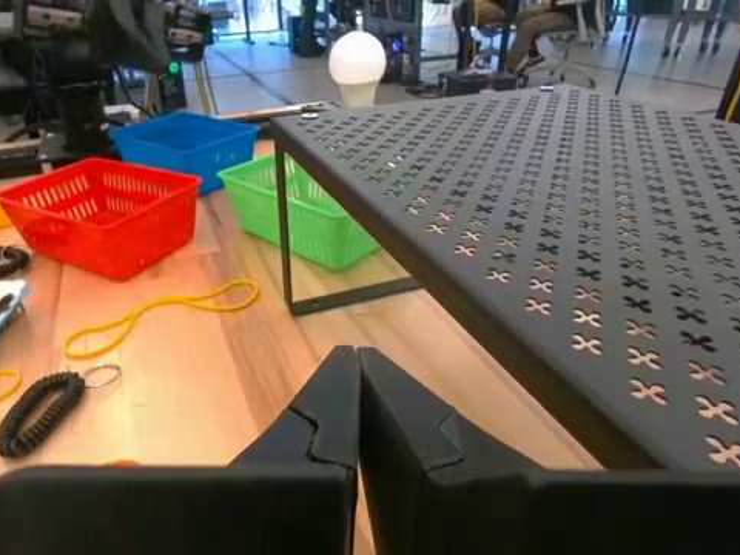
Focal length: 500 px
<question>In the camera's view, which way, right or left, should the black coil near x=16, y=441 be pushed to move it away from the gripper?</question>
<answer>Left</answer>
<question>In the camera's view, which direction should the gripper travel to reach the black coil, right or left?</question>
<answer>Left</answer>
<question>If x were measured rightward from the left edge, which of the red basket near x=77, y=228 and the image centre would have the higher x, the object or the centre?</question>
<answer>The centre</answer>
